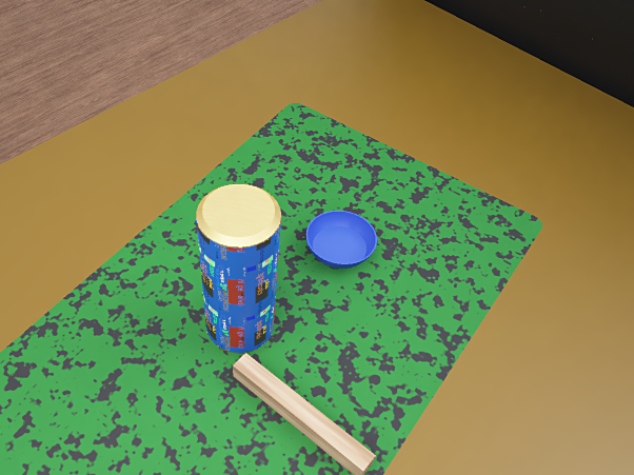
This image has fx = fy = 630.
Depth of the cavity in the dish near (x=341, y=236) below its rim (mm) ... 13
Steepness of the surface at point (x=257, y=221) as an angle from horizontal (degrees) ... 0
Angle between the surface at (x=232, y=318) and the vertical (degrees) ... 0
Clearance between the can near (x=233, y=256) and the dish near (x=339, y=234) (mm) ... 61
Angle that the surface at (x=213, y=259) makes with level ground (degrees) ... 90
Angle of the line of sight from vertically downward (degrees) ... 41
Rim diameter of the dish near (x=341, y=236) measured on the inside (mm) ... 58
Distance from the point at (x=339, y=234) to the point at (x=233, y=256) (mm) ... 190
